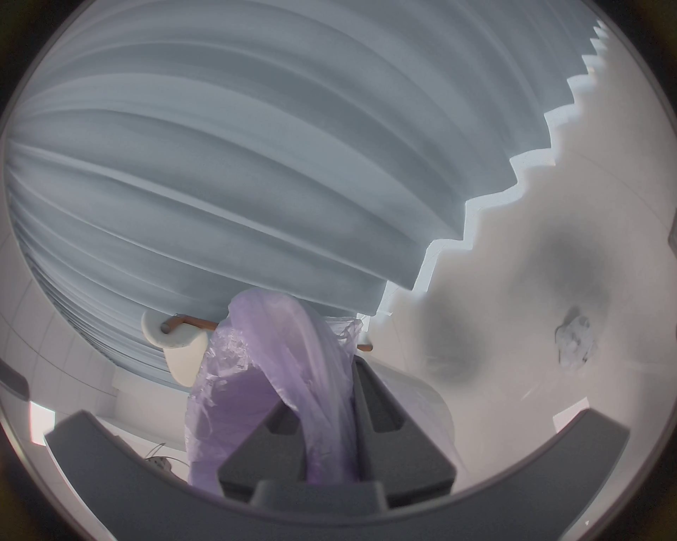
What's the distance to the spot at pixel (x=493, y=217) from the camera position? Roughly is fine. Reply in plain English. Answer: The photo places the spot at pixel (x=493, y=217) at a depth of 41 cm.
Any idea how far the spot at pixel (x=419, y=112) is from the spot at pixel (x=337, y=299)? Roughly is fine. Reply in plain English. Answer: The distance of the spot at pixel (x=419, y=112) from the spot at pixel (x=337, y=299) is about 57 cm.
Which is farther from the spot the photo was taken from, the spot at pixel (x=181, y=279) or the spot at pixel (x=486, y=176)? Reply in plain English. Answer: Of the two, the spot at pixel (x=181, y=279) and the spot at pixel (x=486, y=176), the farther is the spot at pixel (x=181, y=279).
